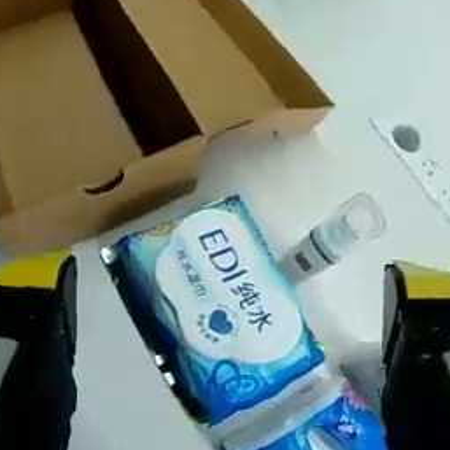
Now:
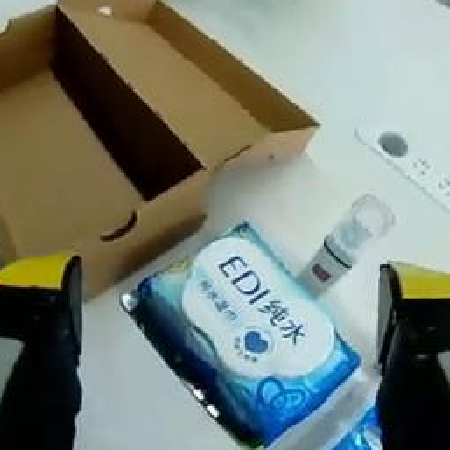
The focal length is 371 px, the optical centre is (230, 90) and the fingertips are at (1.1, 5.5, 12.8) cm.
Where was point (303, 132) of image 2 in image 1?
[315, 111]
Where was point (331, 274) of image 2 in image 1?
[313, 265]
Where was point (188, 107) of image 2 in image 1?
[200, 67]
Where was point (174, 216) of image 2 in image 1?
[163, 177]
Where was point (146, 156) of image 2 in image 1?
[154, 110]
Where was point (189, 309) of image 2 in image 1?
[161, 276]
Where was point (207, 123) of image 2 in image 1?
[217, 87]
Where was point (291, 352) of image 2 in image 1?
[255, 339]
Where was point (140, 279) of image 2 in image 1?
[121, 235]
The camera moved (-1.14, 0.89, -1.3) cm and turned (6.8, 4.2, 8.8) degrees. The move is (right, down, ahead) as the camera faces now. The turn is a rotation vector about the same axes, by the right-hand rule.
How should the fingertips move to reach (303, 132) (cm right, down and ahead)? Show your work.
Same point in image 1: (315, 111)
Lens distortion: too large to triangulate
Depth: about 33.7 cm
Right of the camera = (x - centre x) * depth / focal length = (303 - 230) * 33.7 / 371 = 6.6 cm
Down from the camera = (y - centre y) * depth / focal length = (132 - 90) * 33.7 / 371 = 3.8 cm
From the fingertips = (right, down, depth) - fingertips = (6.6, 3.8, 33.7) - (1.1, 5.5, 12.8) = (5.5, -1.7, 20.9) cm
Would the fingertips close on that exact spot? no
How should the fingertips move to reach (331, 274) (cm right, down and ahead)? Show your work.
Same point in image 1: (313, 265)
Lens distortion: too large to triangulate
Depth: about 23.1 cm
Right of the camera: about 7.1 cm
Down from the camera: about 12.9 cm
From the fingertips = (right, down, depth) - fingertips = (7.1, 12.9, 23.1) - (1.1, 5.5, 12.8) = (6.0, 7.4, 10.3) cm
Would the fingertips close on that exact spot? no
